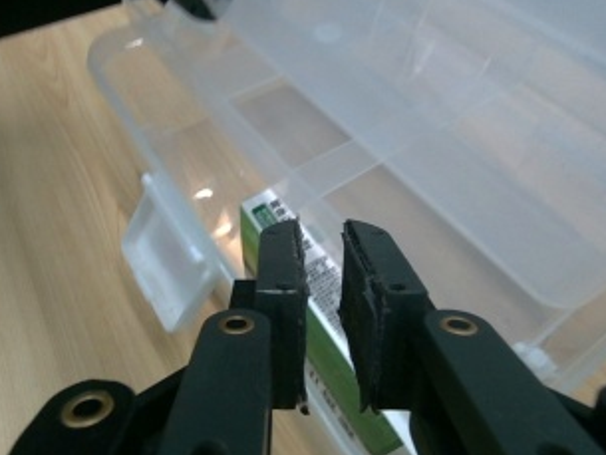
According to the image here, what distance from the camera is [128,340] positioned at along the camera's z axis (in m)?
0.271

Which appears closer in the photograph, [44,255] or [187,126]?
[44,255]

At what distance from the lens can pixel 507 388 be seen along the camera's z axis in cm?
5.5

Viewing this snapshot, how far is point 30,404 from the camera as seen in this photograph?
9.64 inches

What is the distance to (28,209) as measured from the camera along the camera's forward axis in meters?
0.325

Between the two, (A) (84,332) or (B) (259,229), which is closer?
(B) (259,229)

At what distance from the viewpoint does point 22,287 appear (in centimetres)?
28.7

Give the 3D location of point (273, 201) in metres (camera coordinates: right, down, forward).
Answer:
(-0.015, -0.013, 0.219)

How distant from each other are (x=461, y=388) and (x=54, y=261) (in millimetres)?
314

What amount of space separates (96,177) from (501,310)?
0.322 meters

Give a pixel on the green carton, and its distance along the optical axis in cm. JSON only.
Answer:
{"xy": [330, 356], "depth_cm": 18.3}

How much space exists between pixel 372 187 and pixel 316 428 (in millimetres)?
185

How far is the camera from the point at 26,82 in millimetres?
415

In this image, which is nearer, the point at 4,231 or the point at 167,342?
the point at 167,342

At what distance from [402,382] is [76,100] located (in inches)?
16.78

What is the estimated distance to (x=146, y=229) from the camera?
245 mm

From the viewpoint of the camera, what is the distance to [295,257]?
0.090m

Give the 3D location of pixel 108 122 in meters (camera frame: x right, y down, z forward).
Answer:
(-0.178, -0.096, 0.387)
